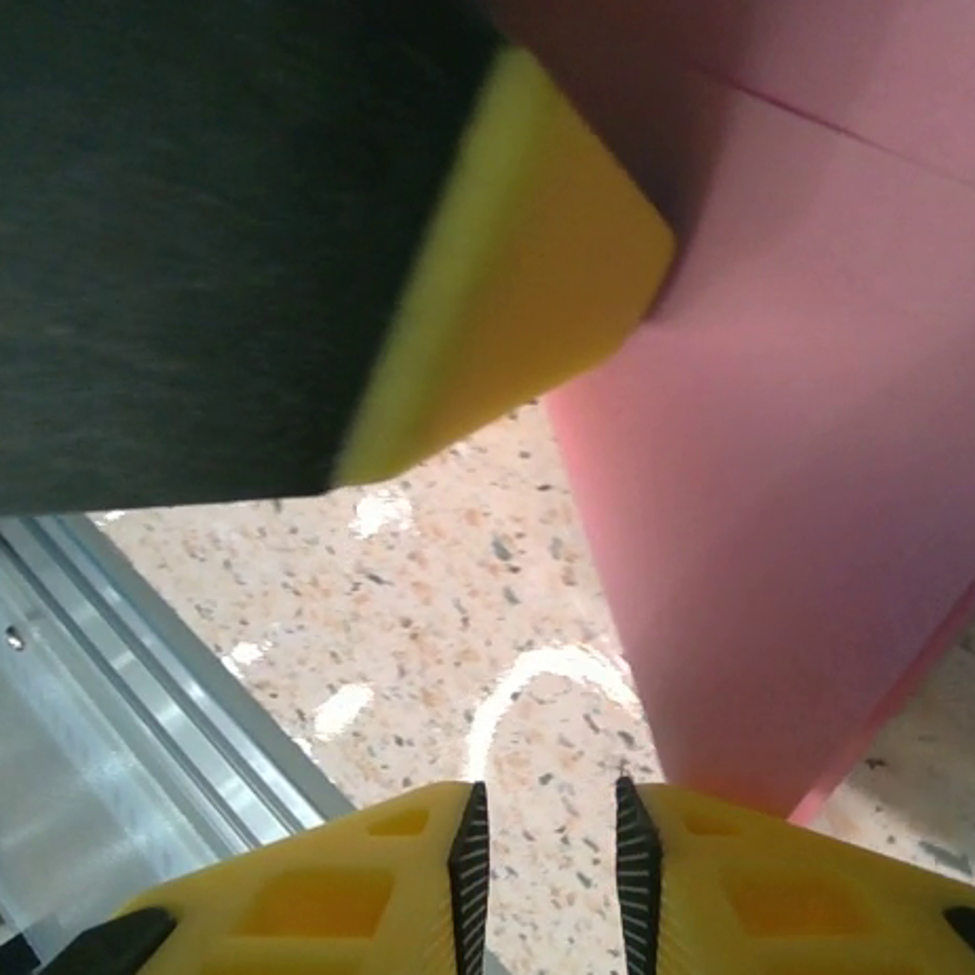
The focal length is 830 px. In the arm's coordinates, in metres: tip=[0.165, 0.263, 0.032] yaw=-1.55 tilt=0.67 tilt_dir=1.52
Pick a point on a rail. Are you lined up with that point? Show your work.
Rail: at (117, 655)
Where the gripper would land if lowered straight down: (669, 712)
Error right in the image ~ -0.191 m
Error up in the image ~ -0.069 m (measured in the arm's xy plane; from this camera angle, the point appears above the landing spot)
Image right, in the arm's axes = (cos(yaw), sin(yaw)) = (cos(-1.55), sin(-1.55)) = (0.021, -1.000)
Image up, in the arm's axes = (-sin(yaw), cos(yaw)) = (1.000, 0.021)
Move = error right * image right + error up * image up = -0.191 * (0.021, -1.000) + (-0.069) * (1.000, 0.021) = (-0.073, 0.190) m
Goal = tip + move = (0.165, 0.263) + (-0.073, 0.190) = (0.092, 0.453) m
Distance to move = sqrt((-0.073)**2 + 0.190**2) = 0.204 m
Lined up (within 0.02 m)? 0.204 >= 0.02, so no
